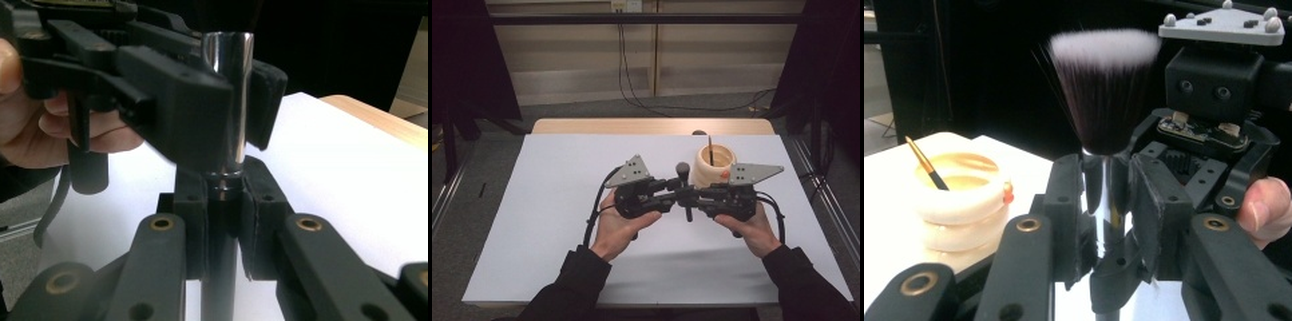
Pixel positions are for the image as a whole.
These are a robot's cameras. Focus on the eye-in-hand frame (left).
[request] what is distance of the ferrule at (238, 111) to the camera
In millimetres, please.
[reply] 80
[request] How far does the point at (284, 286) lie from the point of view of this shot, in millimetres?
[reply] 72
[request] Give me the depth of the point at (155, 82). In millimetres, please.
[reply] 76
